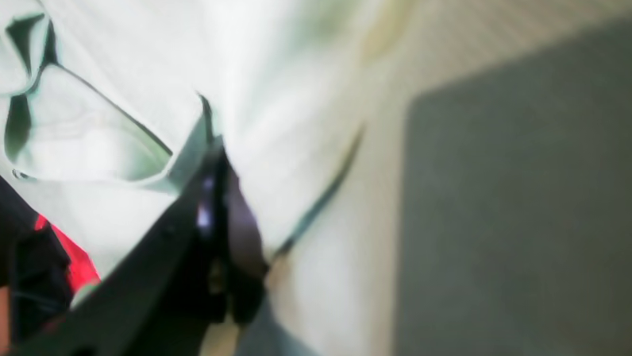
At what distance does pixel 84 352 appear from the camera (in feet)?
0.176

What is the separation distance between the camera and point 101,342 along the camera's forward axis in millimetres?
55

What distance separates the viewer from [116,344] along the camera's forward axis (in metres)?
0.055

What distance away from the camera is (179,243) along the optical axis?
78 mm

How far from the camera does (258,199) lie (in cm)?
9.7

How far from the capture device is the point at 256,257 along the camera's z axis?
96 mm
